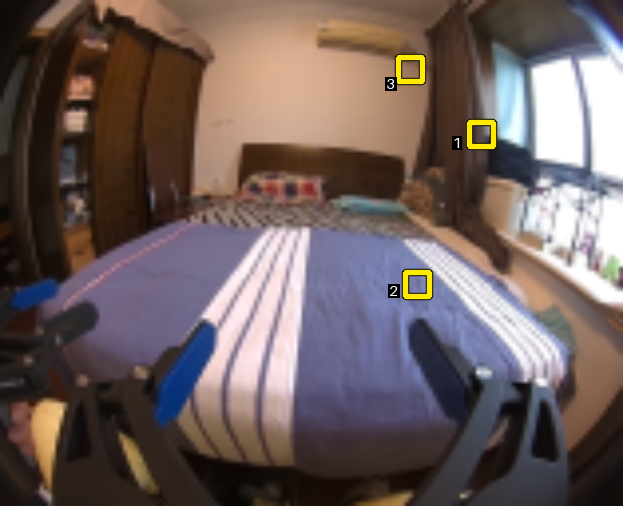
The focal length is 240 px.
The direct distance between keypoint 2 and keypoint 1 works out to 1.2 m.
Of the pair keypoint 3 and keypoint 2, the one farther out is keypoint 3.
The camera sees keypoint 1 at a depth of 1.1 m.
